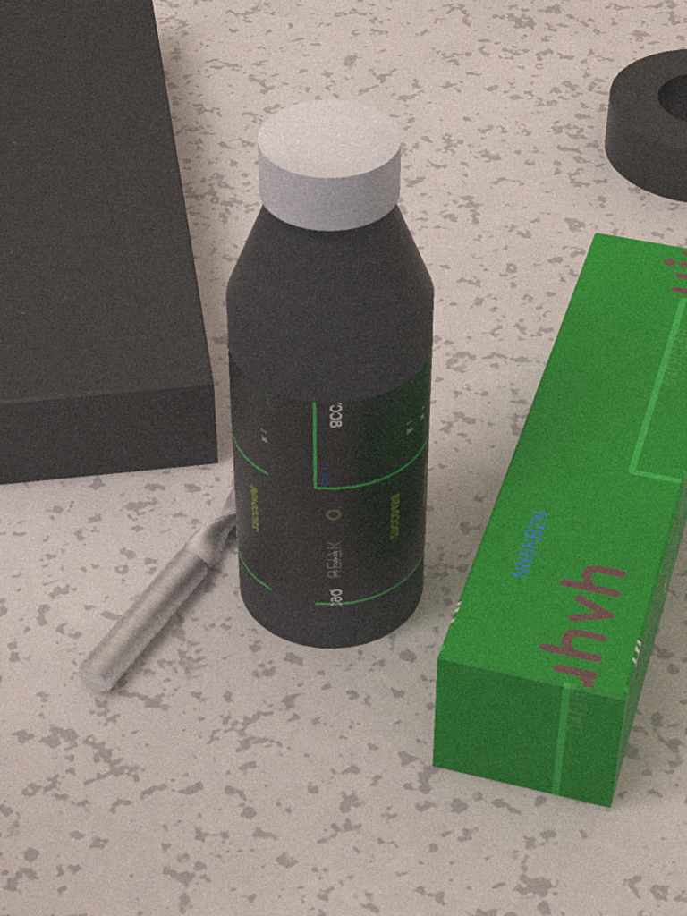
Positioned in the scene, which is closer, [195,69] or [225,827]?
[225,827]

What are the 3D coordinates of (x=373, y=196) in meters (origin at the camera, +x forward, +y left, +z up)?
(0.419, -0.006, 0.054)

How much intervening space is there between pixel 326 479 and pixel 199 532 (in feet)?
0.216

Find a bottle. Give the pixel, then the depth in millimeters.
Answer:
[330,383], 438 millimeters

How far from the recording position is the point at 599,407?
503 mm

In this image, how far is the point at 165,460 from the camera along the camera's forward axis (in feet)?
1.768

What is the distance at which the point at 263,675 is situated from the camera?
0.486 metres

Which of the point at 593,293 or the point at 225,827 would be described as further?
the point at 593,293

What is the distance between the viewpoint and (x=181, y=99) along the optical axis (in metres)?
0.681

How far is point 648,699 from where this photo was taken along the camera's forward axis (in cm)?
48.1

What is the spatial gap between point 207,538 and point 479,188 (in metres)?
0.184

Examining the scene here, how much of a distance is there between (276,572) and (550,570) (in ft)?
0.217

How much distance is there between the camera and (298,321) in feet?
1.415

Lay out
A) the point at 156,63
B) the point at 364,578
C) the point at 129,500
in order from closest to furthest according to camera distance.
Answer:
1. the point at 364,578
2. the point at 129,500
3. the point at 156,63

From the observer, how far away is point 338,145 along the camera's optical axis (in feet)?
1.383

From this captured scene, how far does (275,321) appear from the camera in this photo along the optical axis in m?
0.434

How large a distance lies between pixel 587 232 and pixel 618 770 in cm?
21.8

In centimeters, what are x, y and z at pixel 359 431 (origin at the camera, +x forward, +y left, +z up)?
(44.8, -0.3, 0.6)
